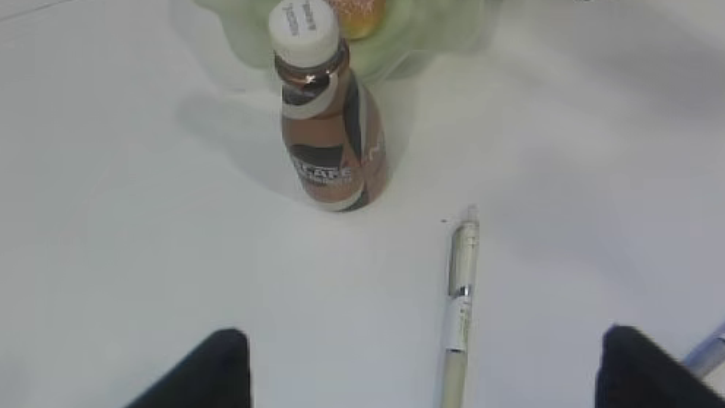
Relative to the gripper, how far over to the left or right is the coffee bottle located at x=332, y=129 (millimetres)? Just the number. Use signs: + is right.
-46

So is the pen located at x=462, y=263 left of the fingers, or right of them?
right

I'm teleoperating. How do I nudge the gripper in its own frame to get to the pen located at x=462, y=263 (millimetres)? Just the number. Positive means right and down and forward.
(28, 128, 294)

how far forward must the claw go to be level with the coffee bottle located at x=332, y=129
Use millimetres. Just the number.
268

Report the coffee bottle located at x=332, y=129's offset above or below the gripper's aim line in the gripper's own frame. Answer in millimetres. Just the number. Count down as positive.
34

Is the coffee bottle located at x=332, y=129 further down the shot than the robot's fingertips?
no

